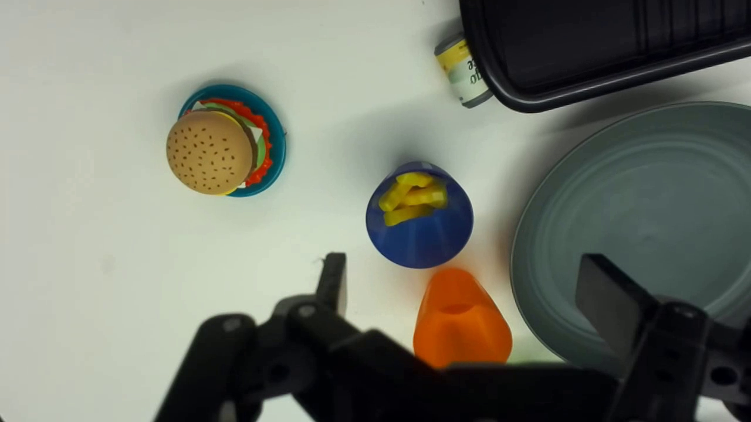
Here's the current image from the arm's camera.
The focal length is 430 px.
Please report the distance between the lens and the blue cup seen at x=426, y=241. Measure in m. about 0.356 m
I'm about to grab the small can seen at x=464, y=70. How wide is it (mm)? about 22 mm
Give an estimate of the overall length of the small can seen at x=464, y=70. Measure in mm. about 54 mm
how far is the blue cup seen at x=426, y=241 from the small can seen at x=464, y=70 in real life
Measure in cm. about 13.7 cm
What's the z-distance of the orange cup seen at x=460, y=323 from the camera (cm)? about 41.8 cm
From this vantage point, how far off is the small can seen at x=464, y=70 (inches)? about 12.7 in
